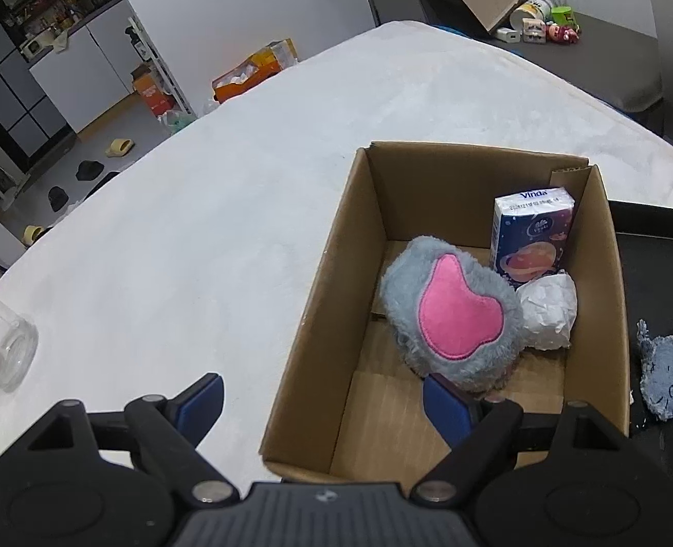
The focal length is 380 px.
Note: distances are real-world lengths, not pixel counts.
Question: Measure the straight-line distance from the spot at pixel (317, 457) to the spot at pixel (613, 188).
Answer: 334 mm

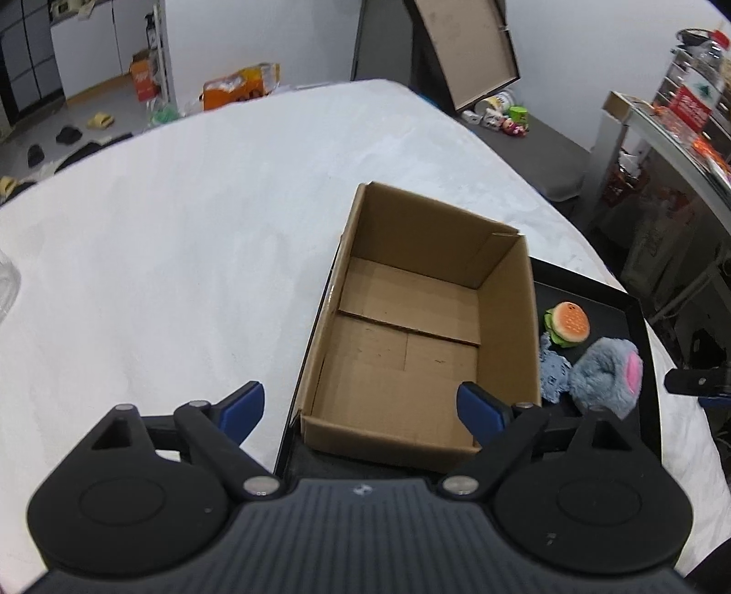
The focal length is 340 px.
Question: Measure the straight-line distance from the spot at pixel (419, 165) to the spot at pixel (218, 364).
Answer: 398 mm

